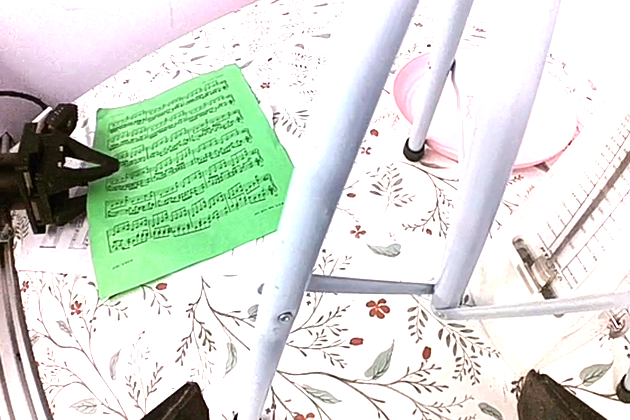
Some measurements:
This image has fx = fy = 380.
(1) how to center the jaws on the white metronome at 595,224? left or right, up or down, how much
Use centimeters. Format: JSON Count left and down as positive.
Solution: {"left_cm": -11.2, "down_cm": -1.2}
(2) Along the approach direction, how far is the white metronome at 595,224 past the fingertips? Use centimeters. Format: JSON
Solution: {"result_cm": 8.0}
